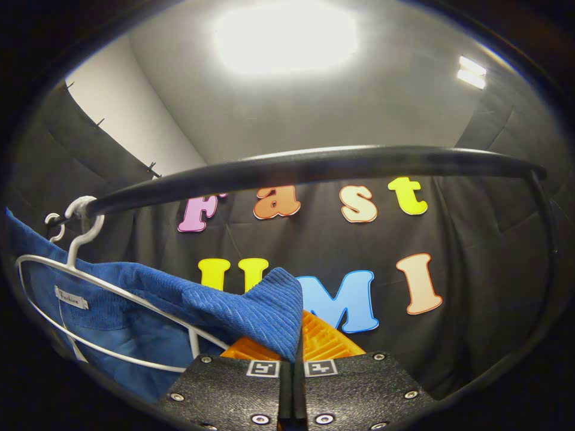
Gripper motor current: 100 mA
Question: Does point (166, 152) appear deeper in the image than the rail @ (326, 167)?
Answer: yes

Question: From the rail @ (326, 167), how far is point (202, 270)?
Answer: 82.6 centimetres

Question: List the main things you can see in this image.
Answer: A blue garment on a white hanger, a dark rail, colourful letters on a black backdrop, a black gripper with orange fingertips, and ceiling lights.

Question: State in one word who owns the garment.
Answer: Unknown

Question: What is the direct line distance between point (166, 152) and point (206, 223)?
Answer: 142.7 centimetres

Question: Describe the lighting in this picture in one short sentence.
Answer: The scene is brightly lit from above, with an overexposed ceiling light near the top.

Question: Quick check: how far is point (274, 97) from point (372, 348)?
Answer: 218.5 centimetres

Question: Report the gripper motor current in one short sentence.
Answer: The gripper motor current is 100 mA.

